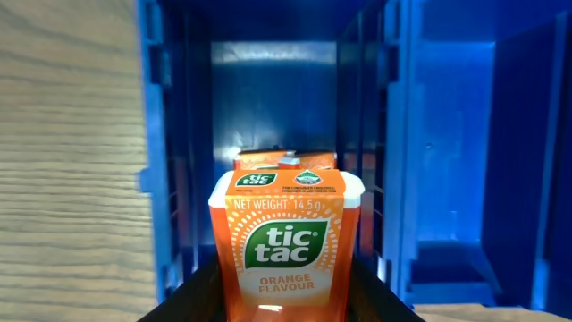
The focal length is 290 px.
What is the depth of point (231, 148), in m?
0.19
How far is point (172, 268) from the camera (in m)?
0.12
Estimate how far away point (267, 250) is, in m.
0.07
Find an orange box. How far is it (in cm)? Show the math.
Location: (284, 211)
Endpoints: (216, 245), (353, 245)
Size in pixels = 353 - 216 = 137 px
True size ≈ 3.6 cm
Distance = focal length · true size / size in pixels = 290 · 3.6 / 137 = 7.6 cm
